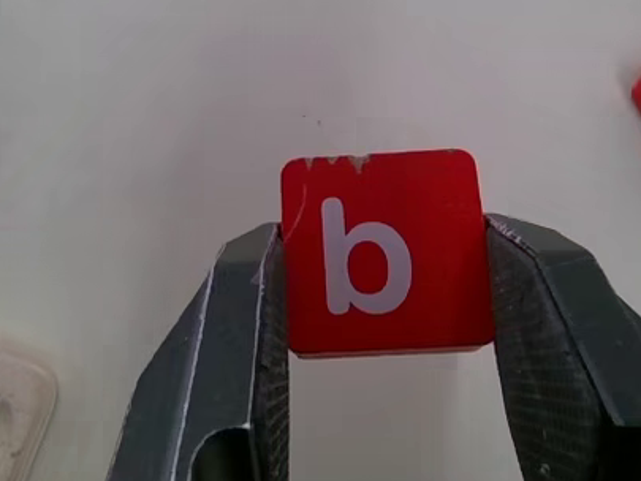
Q: whats closer to the camera the point at 478,291 or the point at 611,70
A: point at 478,291
Q: Please determine how far apart the point at 225,348 and the point at 611,70 are. Give it in inches.
A: 4.9
Q: Need the closer of the point at 269,230 and the point at 225,348 to the camera.
A: point at 225,348
Q: I'd like the distance from the camera to the point at 95,255. Give it in inches.
A: 5.7
